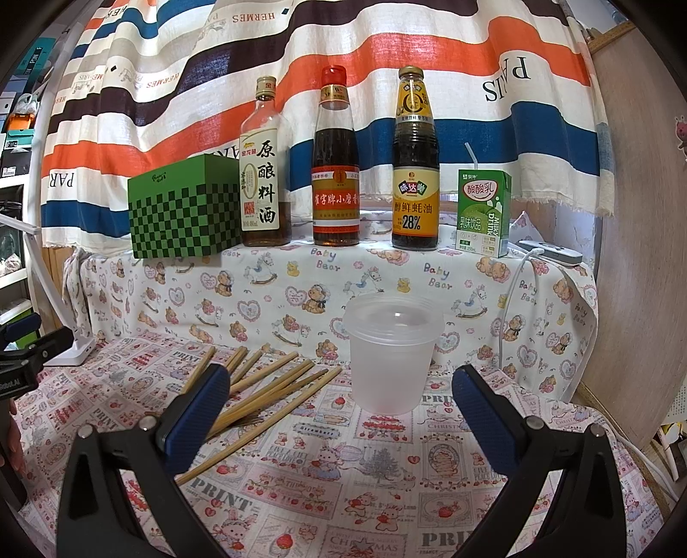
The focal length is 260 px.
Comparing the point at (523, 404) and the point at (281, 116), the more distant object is the point at (281, 116).
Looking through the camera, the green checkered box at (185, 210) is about 28 cm away.
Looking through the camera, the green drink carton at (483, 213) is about 28 cm away.
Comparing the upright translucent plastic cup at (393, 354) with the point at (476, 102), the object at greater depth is the point at (476, 102).
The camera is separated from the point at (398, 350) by 21 cm.
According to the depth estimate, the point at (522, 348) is 29 cm from the camera.
